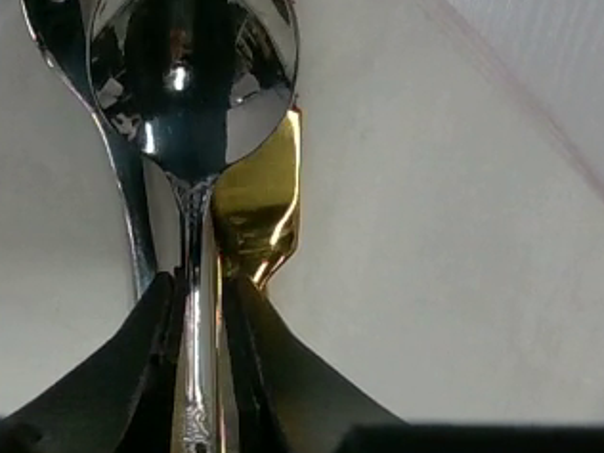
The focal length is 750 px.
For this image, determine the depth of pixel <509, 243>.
Looks like 7.1 in.

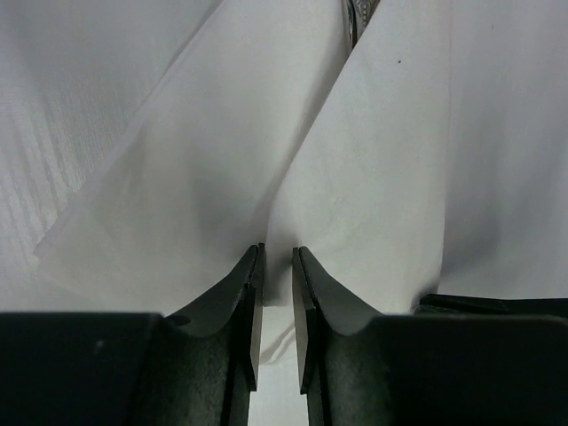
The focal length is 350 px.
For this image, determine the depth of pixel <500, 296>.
Looks like 8.7 in.

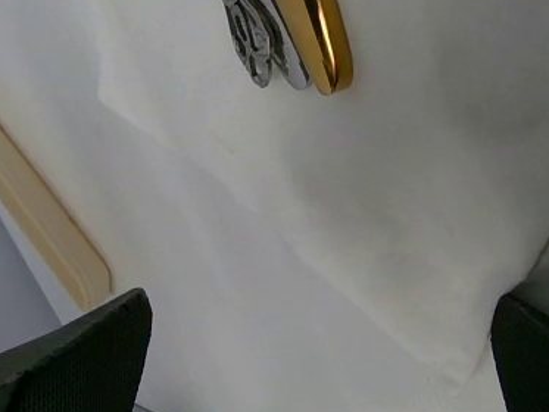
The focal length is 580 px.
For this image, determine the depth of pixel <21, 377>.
Looks like 3.7 in.

